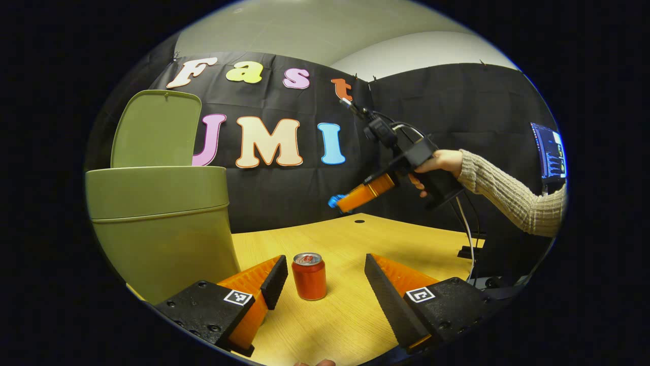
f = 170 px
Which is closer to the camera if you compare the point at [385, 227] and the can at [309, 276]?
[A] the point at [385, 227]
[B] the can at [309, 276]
B

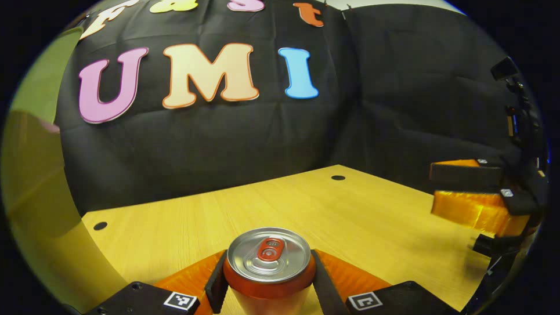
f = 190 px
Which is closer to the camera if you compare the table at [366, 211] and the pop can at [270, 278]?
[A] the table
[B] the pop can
B

